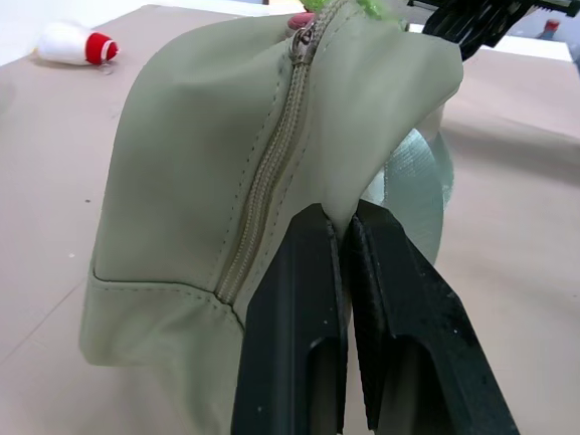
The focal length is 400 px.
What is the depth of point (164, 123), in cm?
11.2
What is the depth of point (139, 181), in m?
0.119
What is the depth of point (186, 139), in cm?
11.2
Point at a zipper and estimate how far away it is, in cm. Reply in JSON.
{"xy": [282, 143], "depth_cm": 10.7}
